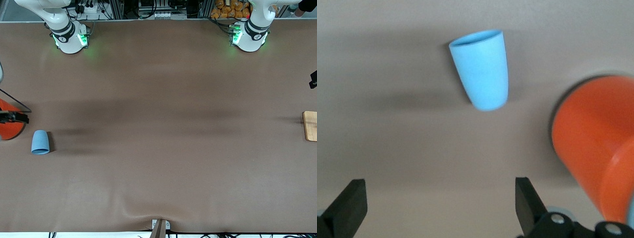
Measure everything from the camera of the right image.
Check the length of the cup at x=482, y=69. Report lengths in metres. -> about 0.119 m
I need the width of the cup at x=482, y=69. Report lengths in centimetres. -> about 7.0 cm
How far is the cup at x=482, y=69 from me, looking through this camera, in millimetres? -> about 342 mm
